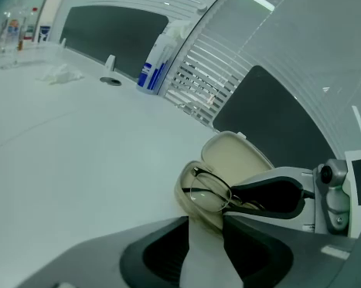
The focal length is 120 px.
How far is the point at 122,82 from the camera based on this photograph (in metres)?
0.38

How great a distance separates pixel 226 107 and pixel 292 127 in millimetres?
241

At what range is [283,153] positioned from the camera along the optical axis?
0.33 metres

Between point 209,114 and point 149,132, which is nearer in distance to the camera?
point 149,132

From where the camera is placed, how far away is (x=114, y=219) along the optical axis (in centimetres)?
9.4

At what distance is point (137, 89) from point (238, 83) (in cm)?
33.7

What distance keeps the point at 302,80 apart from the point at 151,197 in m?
0.55

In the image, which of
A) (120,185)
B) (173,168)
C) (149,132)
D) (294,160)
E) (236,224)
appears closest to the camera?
(236,224)

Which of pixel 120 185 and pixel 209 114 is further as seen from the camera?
pixel 209 114

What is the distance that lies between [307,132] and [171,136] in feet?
1.49

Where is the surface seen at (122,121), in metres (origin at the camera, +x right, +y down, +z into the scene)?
(-0.110, -0.043, 0.220)

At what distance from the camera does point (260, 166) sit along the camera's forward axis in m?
0.15

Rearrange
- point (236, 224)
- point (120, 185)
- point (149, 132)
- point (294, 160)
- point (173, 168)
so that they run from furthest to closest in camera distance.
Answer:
1. point (294, 160)
2. point (149, 132)
3. point (173, 168)
4. point (120, 185)
5. point (236, 224)

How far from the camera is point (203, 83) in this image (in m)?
0.39

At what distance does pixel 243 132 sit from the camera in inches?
14.08

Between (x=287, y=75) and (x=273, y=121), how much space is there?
0.586ft

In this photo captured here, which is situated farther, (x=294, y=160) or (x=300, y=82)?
(x=294, y=160)

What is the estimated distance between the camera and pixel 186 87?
413mm

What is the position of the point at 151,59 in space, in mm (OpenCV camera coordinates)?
(-100, -264, 336)

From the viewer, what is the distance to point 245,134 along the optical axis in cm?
35.6

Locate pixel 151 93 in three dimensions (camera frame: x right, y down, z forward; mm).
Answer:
(-104, -181, 413)

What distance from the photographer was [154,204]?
0.12m

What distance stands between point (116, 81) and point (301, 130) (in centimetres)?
64.8
